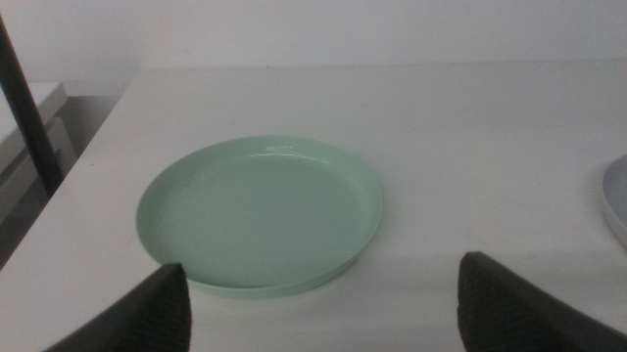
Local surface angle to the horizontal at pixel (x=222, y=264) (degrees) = 0°
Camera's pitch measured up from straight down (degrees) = 56°
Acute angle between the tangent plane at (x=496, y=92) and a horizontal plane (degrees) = 0°
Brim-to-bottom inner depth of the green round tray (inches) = 0.6 inches
